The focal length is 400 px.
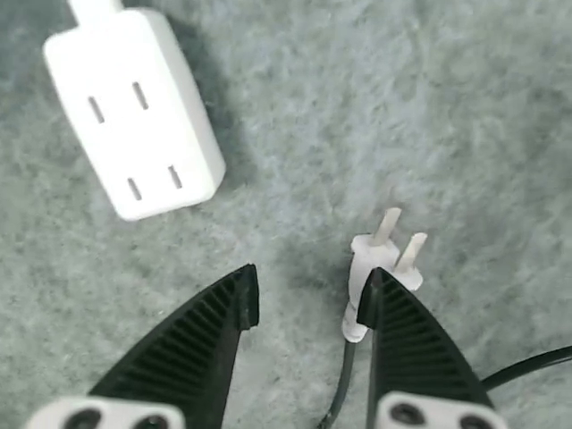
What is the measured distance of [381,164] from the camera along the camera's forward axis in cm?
12.6

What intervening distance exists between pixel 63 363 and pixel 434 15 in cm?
17.9

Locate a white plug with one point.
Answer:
(383,263)

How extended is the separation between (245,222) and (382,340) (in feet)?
0.20

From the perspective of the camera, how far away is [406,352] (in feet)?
0.30

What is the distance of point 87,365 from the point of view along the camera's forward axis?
16.2cm

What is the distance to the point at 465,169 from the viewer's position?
0.416 ft

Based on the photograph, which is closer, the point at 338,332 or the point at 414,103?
the point at 414,103

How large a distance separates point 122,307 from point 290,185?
79mm

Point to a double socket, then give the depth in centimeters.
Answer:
[135, 111], 9.9 centimeters

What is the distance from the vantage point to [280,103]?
11.8 centimetres

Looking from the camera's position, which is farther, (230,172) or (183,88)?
(230,172)

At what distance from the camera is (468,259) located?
142mm

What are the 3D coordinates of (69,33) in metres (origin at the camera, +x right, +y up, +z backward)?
(-0.053, 0.042, -0.094)

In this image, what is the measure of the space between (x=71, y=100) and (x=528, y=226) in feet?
0.47

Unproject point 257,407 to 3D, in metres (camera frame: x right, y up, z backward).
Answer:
(-0.016, -0.082, -0.173)

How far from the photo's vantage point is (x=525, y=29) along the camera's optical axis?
109mm

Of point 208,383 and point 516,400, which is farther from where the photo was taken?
point 516,400

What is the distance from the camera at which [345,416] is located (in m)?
0.18
